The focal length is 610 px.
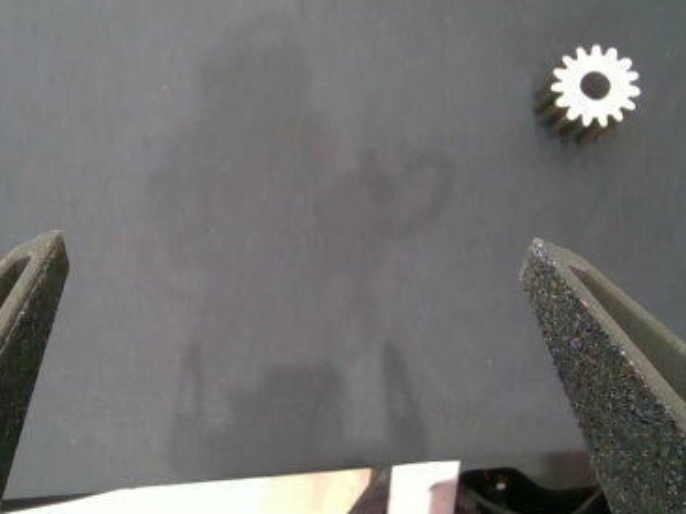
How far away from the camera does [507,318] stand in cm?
33.5

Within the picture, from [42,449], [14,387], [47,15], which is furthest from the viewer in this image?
[47,15]

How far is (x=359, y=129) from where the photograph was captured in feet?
1.123

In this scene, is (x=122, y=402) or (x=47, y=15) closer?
(x=122, y=402)

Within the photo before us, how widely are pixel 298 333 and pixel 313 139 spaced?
10.7cm

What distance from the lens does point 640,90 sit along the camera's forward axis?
1.175 feet

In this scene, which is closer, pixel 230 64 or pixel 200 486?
pixel 200 486

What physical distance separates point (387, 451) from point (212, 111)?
20.8 cm

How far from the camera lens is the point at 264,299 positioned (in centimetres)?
32.5

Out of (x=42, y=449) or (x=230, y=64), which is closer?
(x=42, y=449)

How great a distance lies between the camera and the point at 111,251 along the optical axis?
1.052 ft

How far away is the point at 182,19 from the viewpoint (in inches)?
13.48

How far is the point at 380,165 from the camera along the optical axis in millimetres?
340

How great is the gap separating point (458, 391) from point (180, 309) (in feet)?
0.503

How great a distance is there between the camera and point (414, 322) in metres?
0.331

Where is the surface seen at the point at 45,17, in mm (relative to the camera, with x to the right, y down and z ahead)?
(-174, -141, 335)

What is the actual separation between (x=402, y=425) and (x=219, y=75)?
216 mm

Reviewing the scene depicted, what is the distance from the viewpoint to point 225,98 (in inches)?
13.32

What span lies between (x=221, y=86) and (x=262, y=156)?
0.047 meters

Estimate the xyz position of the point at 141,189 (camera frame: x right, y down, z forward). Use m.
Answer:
(-0.113, -0.038, 0.327)

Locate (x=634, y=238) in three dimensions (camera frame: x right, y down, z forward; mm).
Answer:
(150, -10, 347)

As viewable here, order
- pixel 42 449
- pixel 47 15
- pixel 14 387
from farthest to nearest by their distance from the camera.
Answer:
pixel 47 15 > pixel 42 449 > pixel 14 387

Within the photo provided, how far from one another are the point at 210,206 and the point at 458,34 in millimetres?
168
